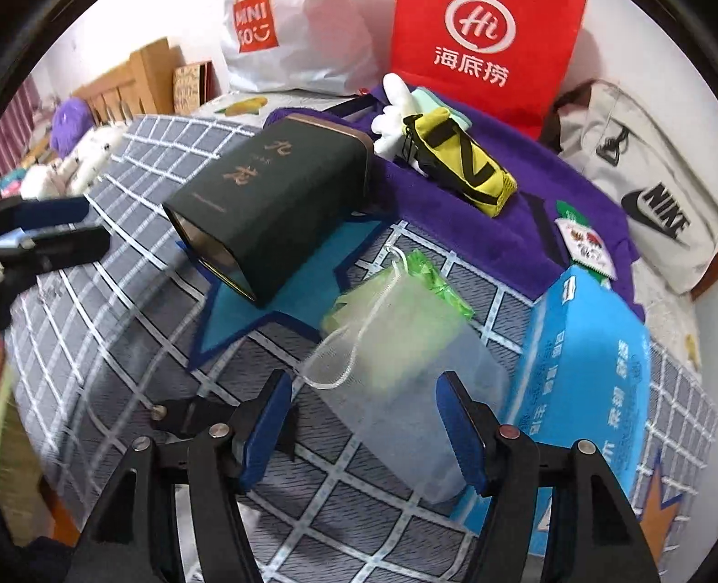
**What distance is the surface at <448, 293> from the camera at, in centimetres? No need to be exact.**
16 cm

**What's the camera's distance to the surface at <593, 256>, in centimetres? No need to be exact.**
19 cm

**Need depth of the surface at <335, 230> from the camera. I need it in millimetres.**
201 mm

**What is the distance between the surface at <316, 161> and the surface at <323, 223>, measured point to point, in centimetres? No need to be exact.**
4 cm

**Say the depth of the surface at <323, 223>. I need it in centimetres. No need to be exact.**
18 cm

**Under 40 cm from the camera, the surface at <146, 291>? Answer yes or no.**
yes

